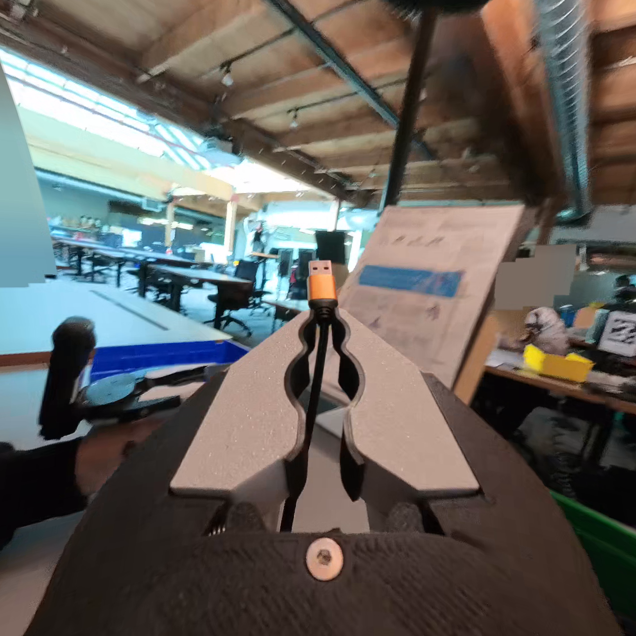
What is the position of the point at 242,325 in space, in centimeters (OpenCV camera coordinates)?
(-105.1, 13.9, 448.2)

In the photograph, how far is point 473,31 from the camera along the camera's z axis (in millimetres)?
2372

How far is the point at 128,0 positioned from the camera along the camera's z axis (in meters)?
3.614

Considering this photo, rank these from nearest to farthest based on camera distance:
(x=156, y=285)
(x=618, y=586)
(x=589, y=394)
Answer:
(x=618, y=586), (x=589, y=394), (x=156, y=285)

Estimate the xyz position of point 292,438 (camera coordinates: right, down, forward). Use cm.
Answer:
(-0.6, 2.9, 7.2)

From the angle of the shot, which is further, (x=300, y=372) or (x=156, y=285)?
(x=156, y=285)

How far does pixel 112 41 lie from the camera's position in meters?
4.363

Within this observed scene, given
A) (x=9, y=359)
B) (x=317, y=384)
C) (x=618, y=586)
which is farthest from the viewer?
(x=9, y=359)

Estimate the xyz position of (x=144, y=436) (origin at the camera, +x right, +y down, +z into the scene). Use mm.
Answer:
(-188, 131, 337)

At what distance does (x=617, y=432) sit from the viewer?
1.934 m

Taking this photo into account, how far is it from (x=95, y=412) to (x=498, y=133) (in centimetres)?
441.0

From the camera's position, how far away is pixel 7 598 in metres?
0.257

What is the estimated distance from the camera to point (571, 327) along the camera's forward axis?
3311 mm

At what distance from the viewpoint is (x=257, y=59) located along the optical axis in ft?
13.817

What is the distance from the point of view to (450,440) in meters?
0.071

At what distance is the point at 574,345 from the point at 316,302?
374.1cm

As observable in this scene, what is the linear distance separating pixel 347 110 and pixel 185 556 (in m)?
5.962

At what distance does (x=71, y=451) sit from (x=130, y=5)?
16.845 ft

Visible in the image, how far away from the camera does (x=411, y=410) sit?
0.261 ft

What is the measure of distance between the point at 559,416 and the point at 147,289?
560.3 centimetres

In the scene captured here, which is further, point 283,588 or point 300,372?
point 300,372

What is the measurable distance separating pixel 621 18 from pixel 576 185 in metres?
2.432

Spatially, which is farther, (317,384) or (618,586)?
(618,586)
